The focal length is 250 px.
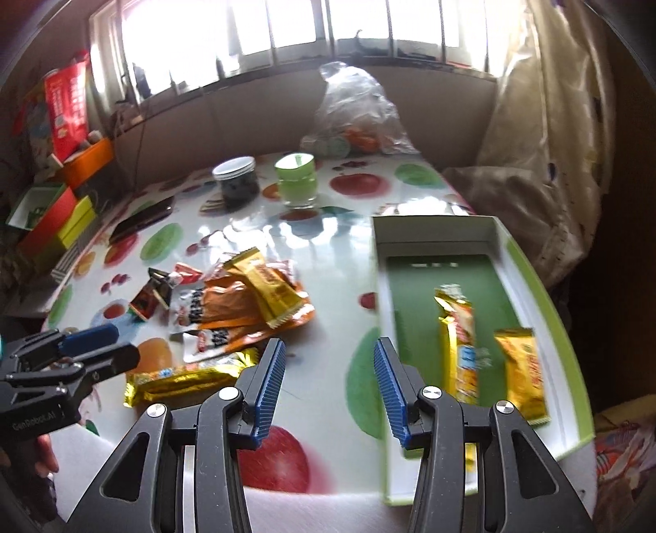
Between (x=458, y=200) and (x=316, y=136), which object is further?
(x=316, y=136)

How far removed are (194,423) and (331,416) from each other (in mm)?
113

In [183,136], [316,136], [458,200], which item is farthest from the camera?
[183,136]

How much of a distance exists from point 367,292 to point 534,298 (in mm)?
159

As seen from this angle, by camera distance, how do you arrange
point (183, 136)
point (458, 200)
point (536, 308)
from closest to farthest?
point (536, 308) < point (458, 200) < point (183, 136)

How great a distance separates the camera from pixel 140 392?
0.154 m

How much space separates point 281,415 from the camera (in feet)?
0.524

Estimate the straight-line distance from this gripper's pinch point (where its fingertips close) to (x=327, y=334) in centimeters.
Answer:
7.4

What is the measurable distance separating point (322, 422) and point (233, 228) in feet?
0.895

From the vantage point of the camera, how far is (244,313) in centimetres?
20.9

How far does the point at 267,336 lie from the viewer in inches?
7.74

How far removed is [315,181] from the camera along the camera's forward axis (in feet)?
1.111

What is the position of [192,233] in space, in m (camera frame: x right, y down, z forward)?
(-0.201, -0.068, 0.336)

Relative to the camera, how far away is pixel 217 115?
49.5 centimetres

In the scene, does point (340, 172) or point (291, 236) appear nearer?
point (291, 236)

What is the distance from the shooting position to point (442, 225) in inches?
9.76

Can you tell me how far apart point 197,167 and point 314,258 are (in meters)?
0.535

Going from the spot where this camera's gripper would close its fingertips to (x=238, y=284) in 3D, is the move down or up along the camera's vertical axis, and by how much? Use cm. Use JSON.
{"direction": "up", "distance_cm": 3.2}

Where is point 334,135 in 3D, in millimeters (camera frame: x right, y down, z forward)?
(14, -288, 450)

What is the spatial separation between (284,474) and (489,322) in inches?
7.82

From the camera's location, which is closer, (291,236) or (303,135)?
(291,236)

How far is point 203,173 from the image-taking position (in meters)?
0.530

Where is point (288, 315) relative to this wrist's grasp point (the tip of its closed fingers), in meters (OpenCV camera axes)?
(-0.032, -0.007, 0.070)

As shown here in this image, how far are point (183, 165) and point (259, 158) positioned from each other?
0.787 feet

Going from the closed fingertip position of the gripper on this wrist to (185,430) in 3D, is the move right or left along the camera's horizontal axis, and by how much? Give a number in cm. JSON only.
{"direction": "left", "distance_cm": 4.7}

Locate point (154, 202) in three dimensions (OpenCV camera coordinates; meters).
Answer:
(-0.398, -0.177, 0.462)

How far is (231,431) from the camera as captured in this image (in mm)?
63
